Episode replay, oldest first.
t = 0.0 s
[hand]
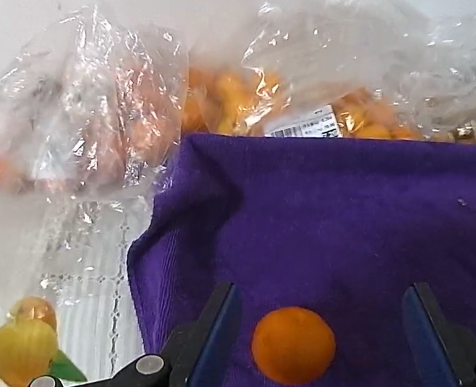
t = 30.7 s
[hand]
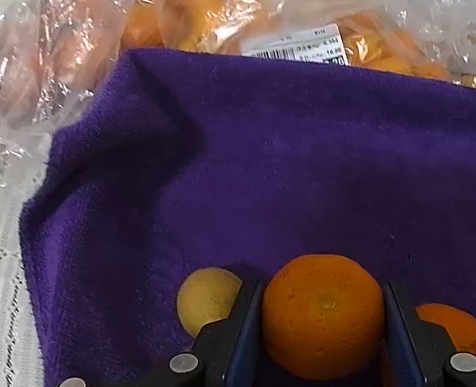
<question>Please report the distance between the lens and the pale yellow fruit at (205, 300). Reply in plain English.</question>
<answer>Maybe 123 millimeters.</answer>
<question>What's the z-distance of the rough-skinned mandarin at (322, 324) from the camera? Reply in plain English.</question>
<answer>97 millimeters.</answer>
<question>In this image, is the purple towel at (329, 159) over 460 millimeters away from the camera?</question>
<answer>no</answer>
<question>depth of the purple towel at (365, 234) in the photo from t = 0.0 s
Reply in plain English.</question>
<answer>The purple towel at (365, 234) in the photo from t = 0.0 s sits about 252 millimeters away.</answer>
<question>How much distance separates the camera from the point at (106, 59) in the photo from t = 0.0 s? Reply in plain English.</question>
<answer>I'd estimate 259 millimeters.</answer>
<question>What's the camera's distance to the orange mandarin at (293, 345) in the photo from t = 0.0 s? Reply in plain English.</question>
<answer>Close to 172 millimeters.</answer>
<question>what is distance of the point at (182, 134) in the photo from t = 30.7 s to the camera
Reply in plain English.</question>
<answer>180 millimeters.</answer>
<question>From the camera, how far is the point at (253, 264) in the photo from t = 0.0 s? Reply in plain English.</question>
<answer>241 millimeters from the camera.</answer>
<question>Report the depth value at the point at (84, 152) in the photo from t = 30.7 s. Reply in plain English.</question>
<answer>Somewhere near 129 millimeters.</answer>
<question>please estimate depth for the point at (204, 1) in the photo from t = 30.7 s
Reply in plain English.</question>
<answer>It's 186 millimeters away.</answer>
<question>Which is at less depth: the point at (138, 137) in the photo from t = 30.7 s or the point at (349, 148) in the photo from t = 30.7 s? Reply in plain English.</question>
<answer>The point at (138, 137) in the photo from t = 30.7 s is closer to the camera.</answer>
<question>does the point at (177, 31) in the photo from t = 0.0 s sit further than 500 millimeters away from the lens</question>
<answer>no</answer>
